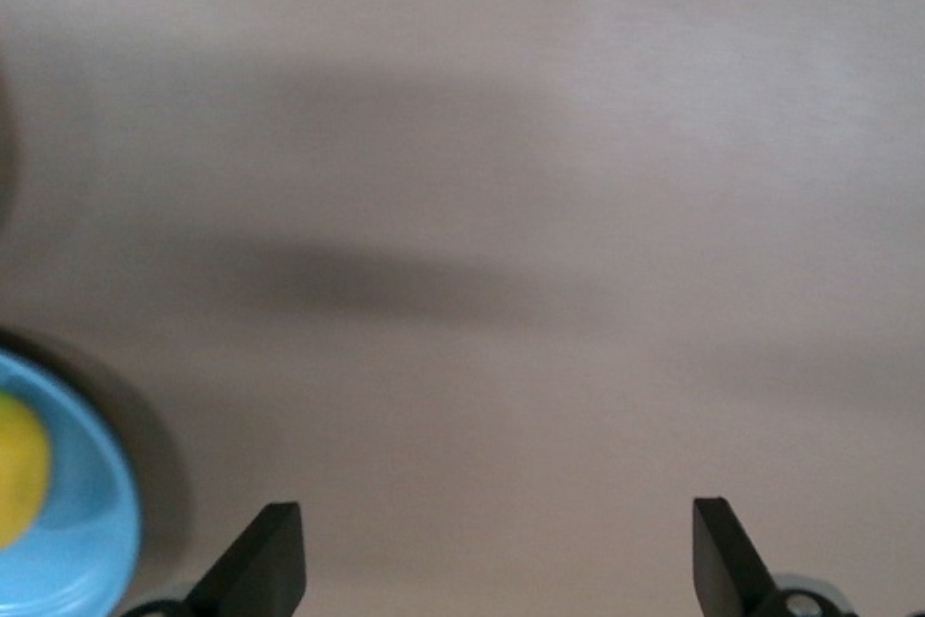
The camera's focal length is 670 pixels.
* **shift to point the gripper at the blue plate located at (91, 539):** Left 23.9 centimeters, down 11.4 centimeters.
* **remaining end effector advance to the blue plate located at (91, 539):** 19.1 centimeters.
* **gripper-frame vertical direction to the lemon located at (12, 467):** Down.
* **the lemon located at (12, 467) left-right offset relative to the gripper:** Left 24.7 centimeters.
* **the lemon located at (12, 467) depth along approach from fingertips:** 15.4 centimeters.
